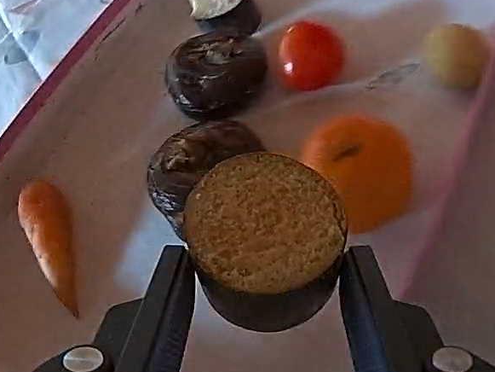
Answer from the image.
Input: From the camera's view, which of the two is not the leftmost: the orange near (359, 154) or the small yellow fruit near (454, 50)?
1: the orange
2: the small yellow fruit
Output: 2
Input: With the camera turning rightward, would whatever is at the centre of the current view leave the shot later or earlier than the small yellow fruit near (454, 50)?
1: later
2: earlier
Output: 2
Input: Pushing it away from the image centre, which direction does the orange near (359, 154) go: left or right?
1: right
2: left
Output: 1
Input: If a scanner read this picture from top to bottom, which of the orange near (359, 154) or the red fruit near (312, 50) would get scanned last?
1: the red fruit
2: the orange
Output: 2
